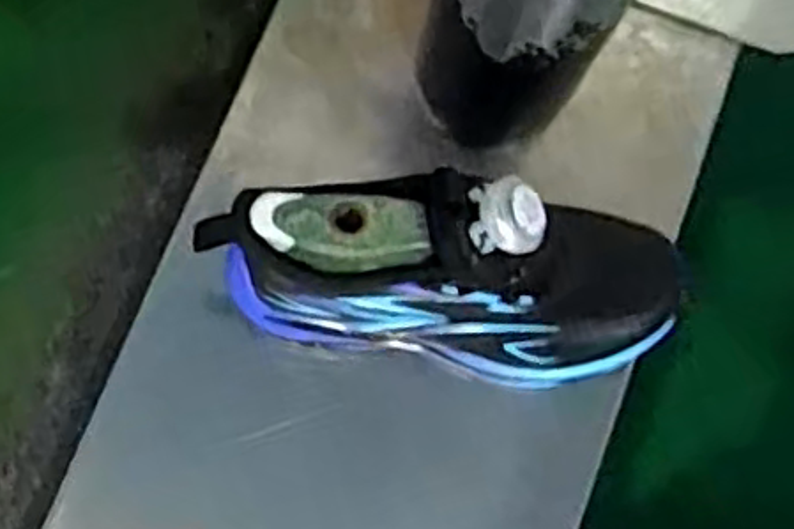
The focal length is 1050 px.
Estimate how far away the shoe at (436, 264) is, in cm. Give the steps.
Edges: (195, 224), (677, 317)
Physical size across the view ~ 22.3 cm
Apparent size = sqrt((677 - 195)**2 + (317 - 224)**2) = 491 px
Distance = focal length * physical size / apparent size = 1050 * 22.3 / 491 = 47.7 cm
